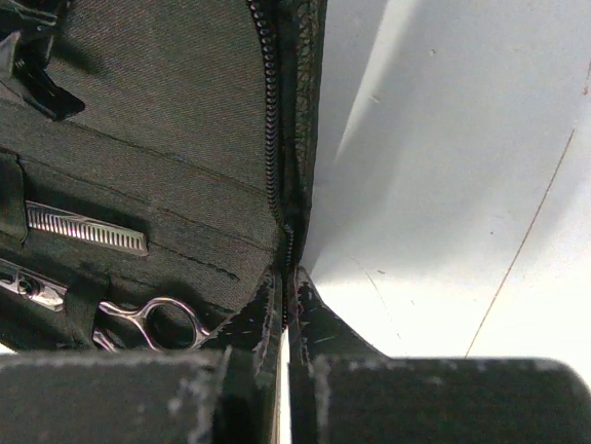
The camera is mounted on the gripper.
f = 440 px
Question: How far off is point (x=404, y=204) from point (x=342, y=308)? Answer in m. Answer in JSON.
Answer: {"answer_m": 0.042}

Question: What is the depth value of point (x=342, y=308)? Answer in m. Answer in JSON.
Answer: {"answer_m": 0.149}

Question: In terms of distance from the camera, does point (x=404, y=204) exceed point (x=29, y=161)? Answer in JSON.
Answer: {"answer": false}

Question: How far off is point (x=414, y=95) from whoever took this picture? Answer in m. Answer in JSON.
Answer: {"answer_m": 0.121}

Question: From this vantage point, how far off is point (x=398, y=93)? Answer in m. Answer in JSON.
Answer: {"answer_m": 0.122}

